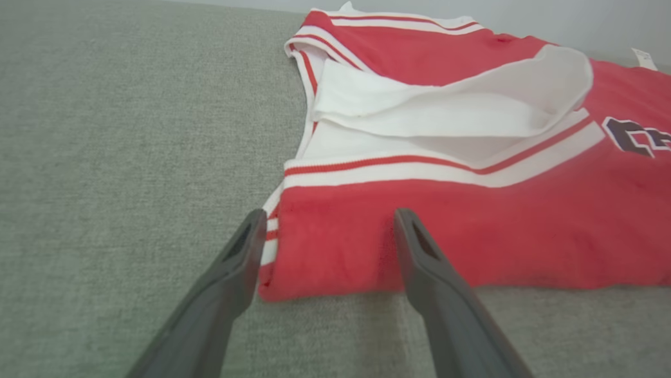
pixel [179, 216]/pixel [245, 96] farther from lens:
pixel [245, 96]
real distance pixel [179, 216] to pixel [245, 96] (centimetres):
8.3
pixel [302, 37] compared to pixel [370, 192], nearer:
pixel [370, 192]
